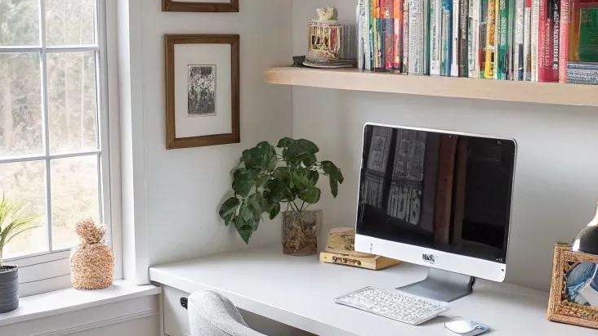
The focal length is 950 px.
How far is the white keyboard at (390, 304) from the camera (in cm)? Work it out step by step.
Opposite edges: (336, 299), (446, 310)
Physical span ≈ 28.1 cm
Apparent span = √((446 - 336)² + (310 - 299)²) = 111 px
Depth = focal length · physical span / apparent span = 950 · 28.1 / 111 = 240.5 cm
